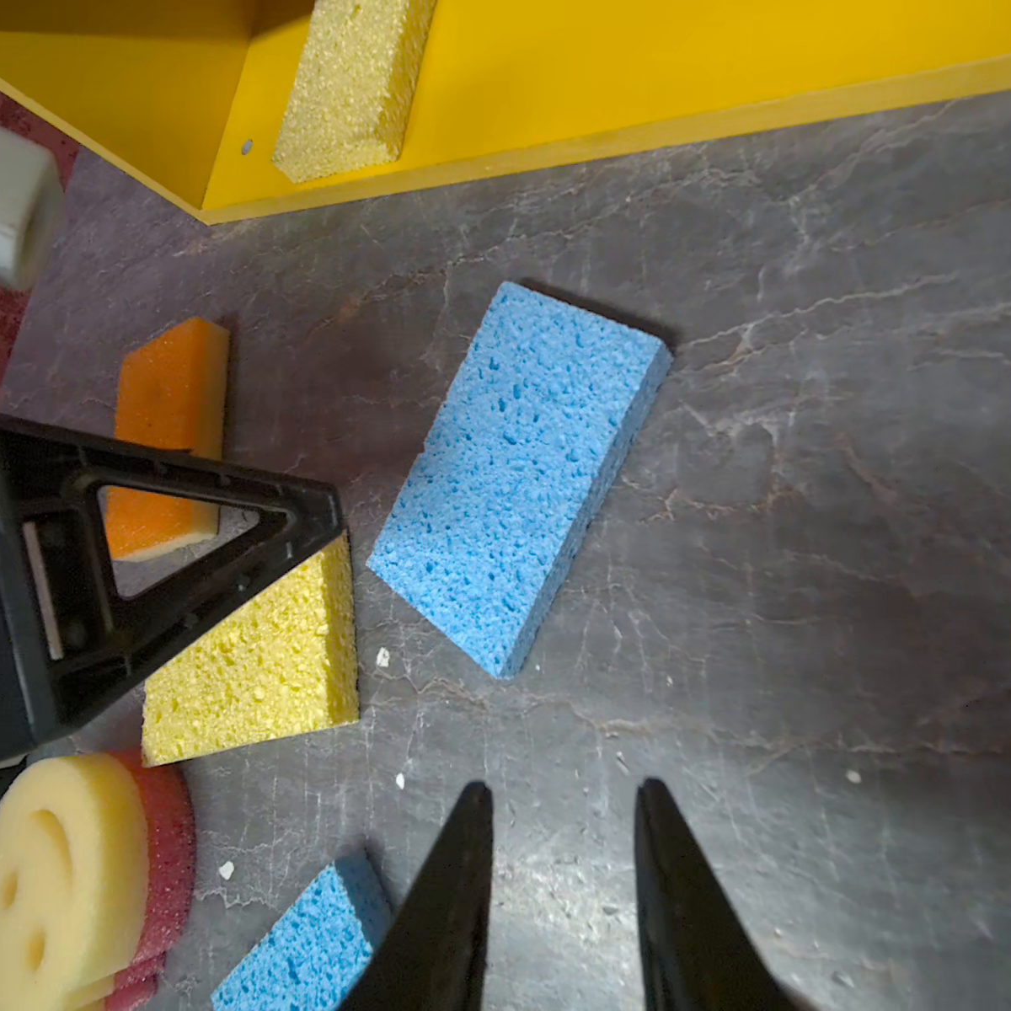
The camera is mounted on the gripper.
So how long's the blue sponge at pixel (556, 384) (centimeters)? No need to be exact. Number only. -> 12
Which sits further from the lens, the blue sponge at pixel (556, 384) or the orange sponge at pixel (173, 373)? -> orange sponge
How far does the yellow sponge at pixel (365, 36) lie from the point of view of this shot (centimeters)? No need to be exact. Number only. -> 28
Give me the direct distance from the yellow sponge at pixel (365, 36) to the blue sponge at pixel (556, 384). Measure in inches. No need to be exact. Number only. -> 8
